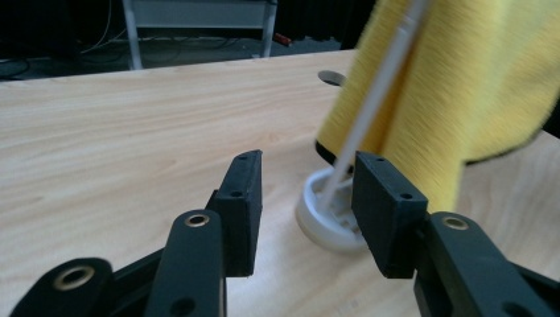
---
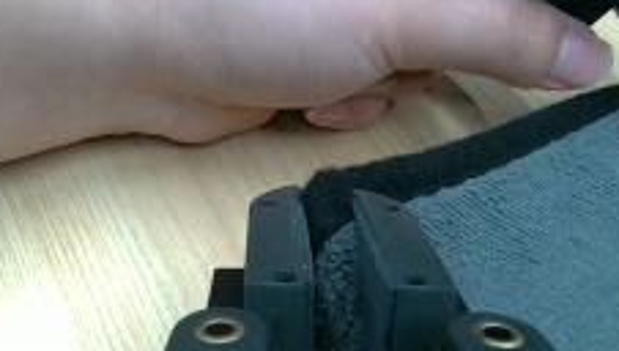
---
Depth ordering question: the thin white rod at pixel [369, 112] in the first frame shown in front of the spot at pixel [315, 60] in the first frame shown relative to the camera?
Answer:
yes
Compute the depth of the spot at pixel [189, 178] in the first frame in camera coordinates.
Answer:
Roughly 0.247 m.
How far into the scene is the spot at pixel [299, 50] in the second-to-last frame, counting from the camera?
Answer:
2.172 m.
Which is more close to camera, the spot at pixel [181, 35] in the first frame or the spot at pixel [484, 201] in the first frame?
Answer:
Looks like the spot at pixel [484, 201] in the first frame.
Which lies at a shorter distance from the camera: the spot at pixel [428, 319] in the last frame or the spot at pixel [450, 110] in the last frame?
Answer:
That's the spot at pixel [428, 319] in the last frame.
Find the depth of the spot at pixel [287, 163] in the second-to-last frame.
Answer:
0.286 m.
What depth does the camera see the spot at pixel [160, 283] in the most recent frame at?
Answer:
About 0.157 m from the camera.
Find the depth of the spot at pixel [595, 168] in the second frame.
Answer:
Looks like 0.186 m.
